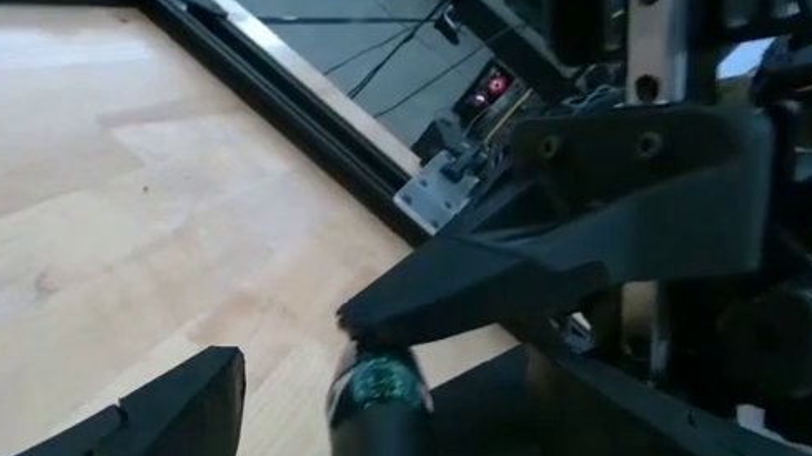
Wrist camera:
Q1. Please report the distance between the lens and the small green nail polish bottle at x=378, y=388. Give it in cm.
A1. About 8.9 cm

